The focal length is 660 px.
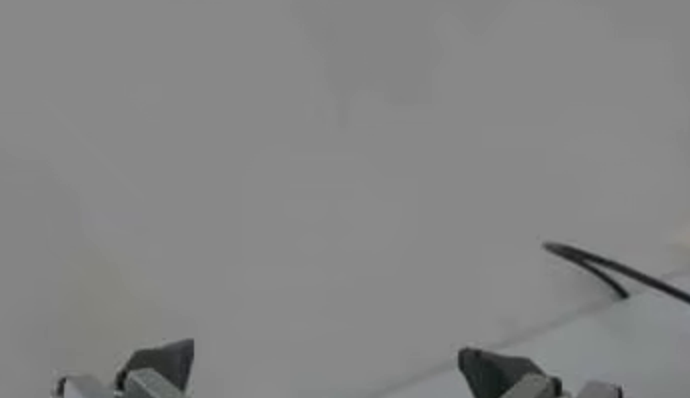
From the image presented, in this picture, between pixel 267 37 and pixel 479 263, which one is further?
pixel 479 263

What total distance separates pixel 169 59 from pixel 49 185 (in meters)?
0.166

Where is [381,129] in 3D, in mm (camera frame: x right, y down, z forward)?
(33, -68, 646)

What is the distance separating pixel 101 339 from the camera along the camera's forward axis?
2.095 feet

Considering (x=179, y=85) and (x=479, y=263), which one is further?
(x=479, y=263)

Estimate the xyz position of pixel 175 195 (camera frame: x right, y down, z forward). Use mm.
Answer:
(-165, -4, 625)

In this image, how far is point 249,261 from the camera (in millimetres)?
648

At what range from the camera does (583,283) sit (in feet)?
2.326

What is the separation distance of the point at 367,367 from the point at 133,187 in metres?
0.301

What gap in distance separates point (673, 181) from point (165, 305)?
0.534 m

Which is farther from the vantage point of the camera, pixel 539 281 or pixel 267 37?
pixel 539 281

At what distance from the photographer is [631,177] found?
0.696 meters

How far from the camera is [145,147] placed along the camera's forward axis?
61.2 cm

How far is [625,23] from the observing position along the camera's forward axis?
2.183ft

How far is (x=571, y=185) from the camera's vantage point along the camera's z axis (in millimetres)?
687

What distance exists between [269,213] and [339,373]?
0.185 m

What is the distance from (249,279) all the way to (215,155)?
12.8 centimetres

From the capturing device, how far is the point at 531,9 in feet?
2.130

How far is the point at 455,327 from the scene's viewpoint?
695mm

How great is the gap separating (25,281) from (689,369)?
0.603 meters

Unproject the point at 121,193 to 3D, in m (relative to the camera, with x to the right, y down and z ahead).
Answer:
(-0.215, -0.006, 0.616)
